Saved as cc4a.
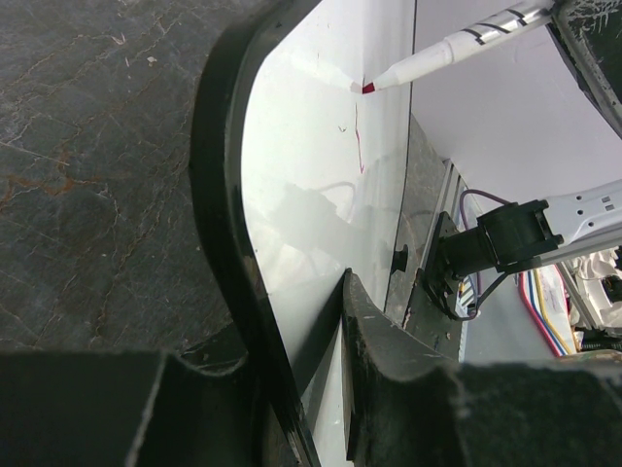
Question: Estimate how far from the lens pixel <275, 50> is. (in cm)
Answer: Roughly 8.1 cm

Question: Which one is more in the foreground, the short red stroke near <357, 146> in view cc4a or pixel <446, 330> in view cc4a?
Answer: The short red stroke near <357, 146> in view cc4a

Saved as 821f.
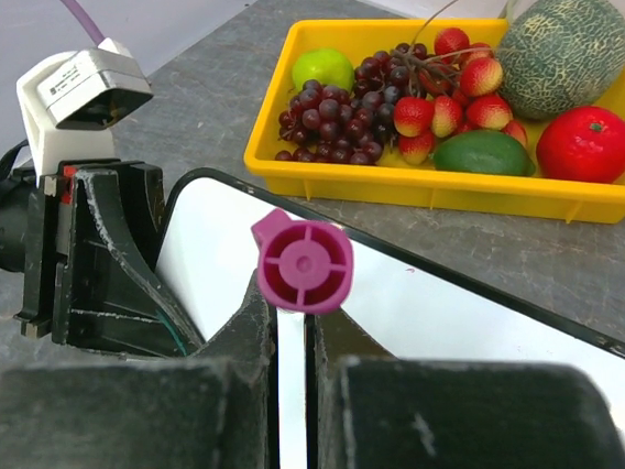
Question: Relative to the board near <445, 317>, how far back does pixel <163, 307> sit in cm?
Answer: Roughly 4.0 cm

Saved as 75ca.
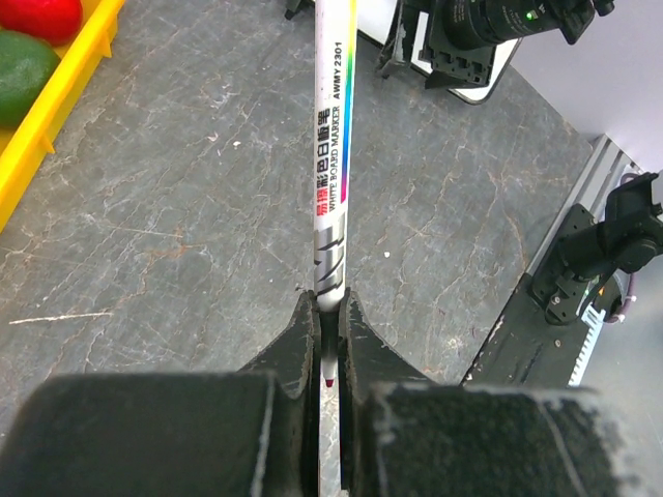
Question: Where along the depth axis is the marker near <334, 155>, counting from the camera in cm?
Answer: Roughly 11.4 cm

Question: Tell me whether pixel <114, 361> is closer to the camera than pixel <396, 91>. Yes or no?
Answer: Yes

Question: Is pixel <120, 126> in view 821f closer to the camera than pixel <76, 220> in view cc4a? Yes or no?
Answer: No

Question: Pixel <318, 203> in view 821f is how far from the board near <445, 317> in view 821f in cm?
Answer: Roughly 27.8 cm

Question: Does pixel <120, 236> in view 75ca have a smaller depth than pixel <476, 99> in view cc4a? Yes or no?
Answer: Yes

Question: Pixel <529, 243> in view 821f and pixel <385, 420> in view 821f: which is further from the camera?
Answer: Pixel <529, 243> in view 821f

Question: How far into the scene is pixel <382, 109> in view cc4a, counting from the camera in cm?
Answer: Roughly 20.8 cm

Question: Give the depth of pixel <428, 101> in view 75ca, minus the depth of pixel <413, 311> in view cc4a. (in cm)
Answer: 11.6 cm

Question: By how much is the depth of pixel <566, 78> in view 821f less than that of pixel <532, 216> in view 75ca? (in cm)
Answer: 17.2 cm

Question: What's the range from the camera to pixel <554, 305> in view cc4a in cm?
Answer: Roughly 95.4 cm

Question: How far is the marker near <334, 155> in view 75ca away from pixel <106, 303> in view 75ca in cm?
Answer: Roughly 30.1 cm

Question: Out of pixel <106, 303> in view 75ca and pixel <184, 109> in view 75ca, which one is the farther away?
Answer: Pixel <184, 109> in view 75ca

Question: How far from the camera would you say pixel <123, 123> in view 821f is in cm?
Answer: Roughly 56.8 cm

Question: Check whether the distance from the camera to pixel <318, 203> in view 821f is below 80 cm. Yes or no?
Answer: Yes

